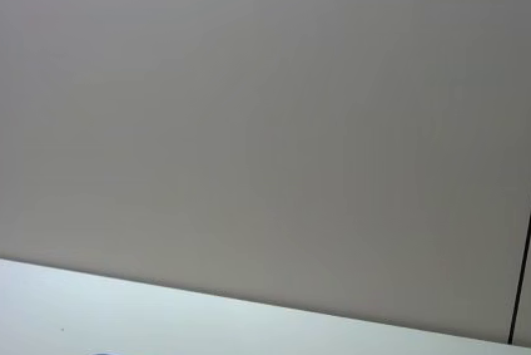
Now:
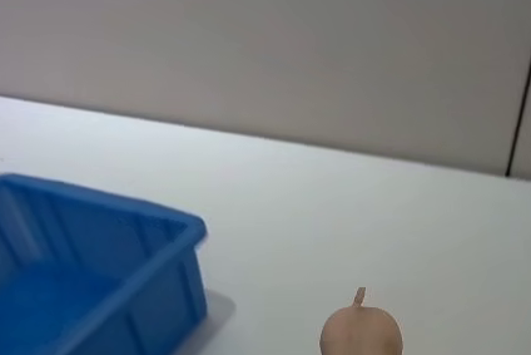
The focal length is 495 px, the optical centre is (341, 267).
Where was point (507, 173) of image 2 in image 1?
[510, 341]
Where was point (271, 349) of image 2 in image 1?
out of view
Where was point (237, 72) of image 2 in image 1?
[273, 253]
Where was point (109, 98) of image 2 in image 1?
[151, 270]
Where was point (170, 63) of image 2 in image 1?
[214, 244]
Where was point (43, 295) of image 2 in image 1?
out of view
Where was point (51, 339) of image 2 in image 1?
out of view
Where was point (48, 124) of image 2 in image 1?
[95, 294]
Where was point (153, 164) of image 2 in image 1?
[199, 334]
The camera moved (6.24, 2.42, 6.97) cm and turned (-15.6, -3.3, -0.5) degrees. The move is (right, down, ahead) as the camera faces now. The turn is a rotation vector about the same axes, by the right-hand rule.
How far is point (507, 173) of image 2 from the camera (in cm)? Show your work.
Match in image 1: (510, 341)
Lens distortion: small
Corrected for the turn = (510, 341) rotated by (15.6, 3.3, 0.5) degrees = (542, 207)
Shift in x = 542 - 507 = 35 px
Pixels from centre = 542 - 341 = 201 px
Depth = (focal length * move right - pixels from centre * move ahead) / shift = (495 * 6.24 - 201 * 6.97) / 35 = (3088.8 - 1400.97) / 35 = 1687.83 / 35 = 48.2 cm
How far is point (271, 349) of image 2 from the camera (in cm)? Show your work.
Match in image 1: out of view, so can't triangulate
Estimated depth: about 31.3 cm
